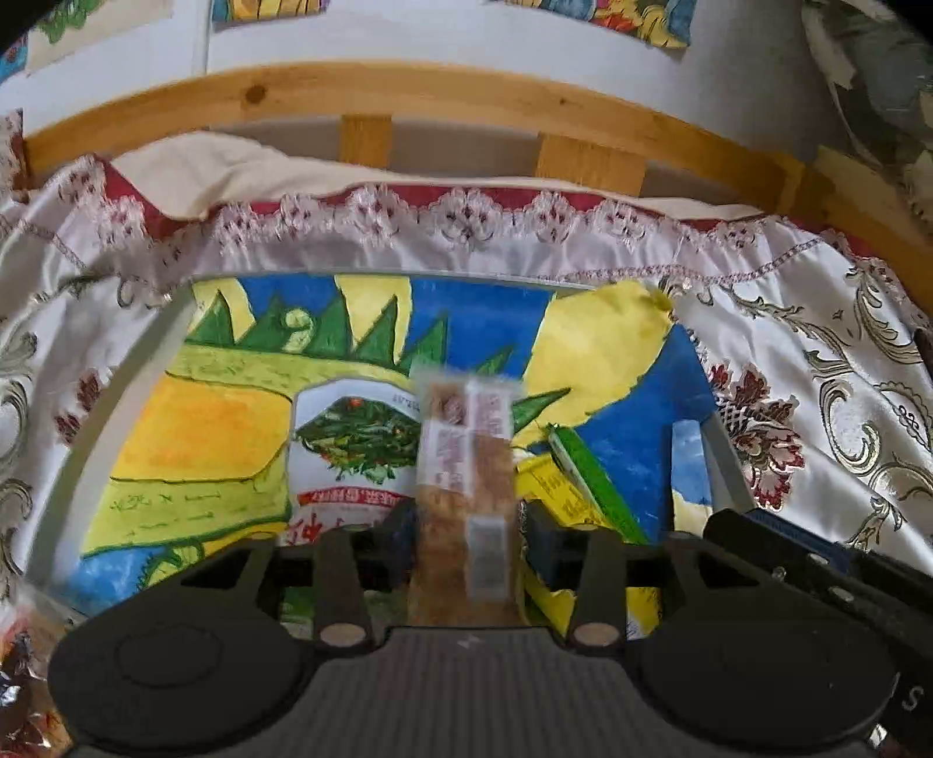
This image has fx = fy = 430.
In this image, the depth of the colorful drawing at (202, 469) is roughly 20 cm.
